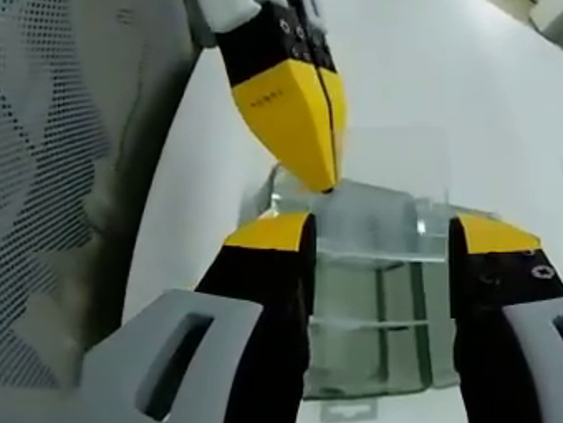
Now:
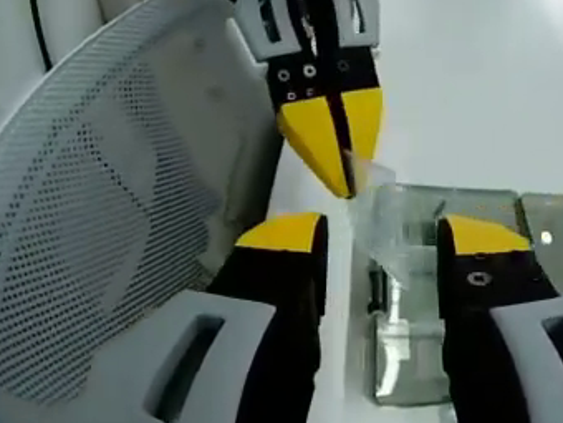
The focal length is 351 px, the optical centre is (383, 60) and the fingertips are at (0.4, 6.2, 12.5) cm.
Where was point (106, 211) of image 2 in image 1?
out of view
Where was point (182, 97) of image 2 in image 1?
[92, 27]
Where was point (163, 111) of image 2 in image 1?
[69, 43]
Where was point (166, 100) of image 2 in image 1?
[72, 29]
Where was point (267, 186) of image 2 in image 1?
[159, 139]
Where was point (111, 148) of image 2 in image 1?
[8, 77]
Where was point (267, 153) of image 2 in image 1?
[165, 103]
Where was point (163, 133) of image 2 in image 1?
[64, 67]
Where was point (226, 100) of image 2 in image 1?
[134, 36]
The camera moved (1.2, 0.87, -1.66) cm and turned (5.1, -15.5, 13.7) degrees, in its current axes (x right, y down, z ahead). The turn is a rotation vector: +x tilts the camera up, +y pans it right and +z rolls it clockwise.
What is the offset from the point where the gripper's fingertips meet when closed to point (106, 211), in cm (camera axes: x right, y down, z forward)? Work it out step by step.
In image 1: out of view, so can't triangulate
Depth ≈ 15.1 cm
Right of the camera ≈ -17.1 cm
Down from the camera ≈ 9.3 cm
From the fingertips = (right, down, depth) - fingertips = (-17.1, 9.3, 15.1) - (0.4, 6.2, 12.5) = (-17.5, 3.1, 2.6) cm
If I closed now, would that point be between the fingertips? no
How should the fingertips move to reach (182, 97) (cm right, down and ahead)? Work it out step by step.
In image 1: (92, 27)
Lens distortion: too large to triangulate
Depth ≈ 22.9 cm
Right of the camera ≈ -14.9 cm
Down from the camera ≈ 2.7 cm
From the fingertips = (right, down, depth) - fingertips = (-14.9, 2.7, 22.9) - (0.4, 6.2, 12.5) = (-15.3, -3.5, 10.4) cm
If I closed now, would that point be between the fingertips? no
